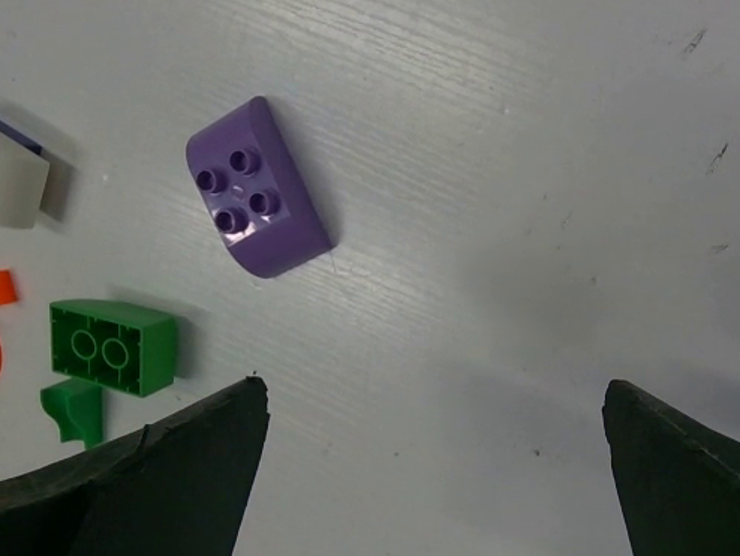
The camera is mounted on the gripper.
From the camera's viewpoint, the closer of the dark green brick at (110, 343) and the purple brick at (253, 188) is the purple brick.
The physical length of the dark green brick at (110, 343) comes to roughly 5.3 centimeters.
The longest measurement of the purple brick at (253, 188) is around 6.0 centimeters.
